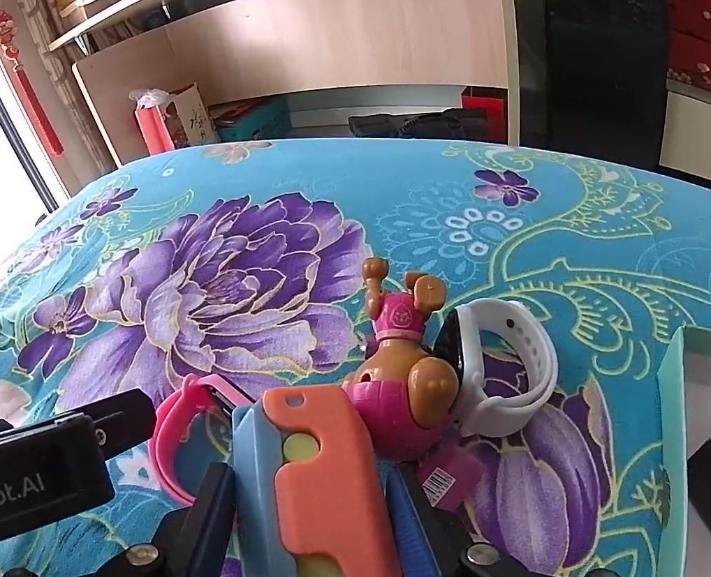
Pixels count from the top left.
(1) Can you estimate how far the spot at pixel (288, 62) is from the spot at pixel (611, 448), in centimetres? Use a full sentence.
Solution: The distance separating the spot at pixel (611, 448) and the spot at pixel (288, 62) is roughly 151.0 centimetres.
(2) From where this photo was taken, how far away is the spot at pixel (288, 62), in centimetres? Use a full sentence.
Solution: The spot at pixel (288, 62) appears at a camera distance of 134.0 centimetres.
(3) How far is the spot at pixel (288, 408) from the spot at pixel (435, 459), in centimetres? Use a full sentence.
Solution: The spot at pixel (288, 408) and the spot at pixel (435, 459) sit about 5.6 centimetres from each other.
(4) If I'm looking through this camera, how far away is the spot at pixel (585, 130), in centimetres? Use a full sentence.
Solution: In this image, the depth of the spot at pixel (585, 130) is roughly 99.5 centimetres.
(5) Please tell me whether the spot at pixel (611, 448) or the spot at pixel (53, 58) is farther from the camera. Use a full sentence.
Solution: Given the spot at pixel (611, 448) and the spot at pixel (53, 58), the farther one from the lens is the spot at pixel (53, 58).
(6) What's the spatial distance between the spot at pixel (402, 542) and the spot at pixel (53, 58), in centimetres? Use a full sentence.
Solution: The vector from the spot at pixel (402, 542) to the spot at pixel (53, 58) has a length of 159.6 centimetres.
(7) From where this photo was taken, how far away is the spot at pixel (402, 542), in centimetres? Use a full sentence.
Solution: Seen from the camera, the spot at pixel (402, 542) lies at a depth of 8.9 centimetres.
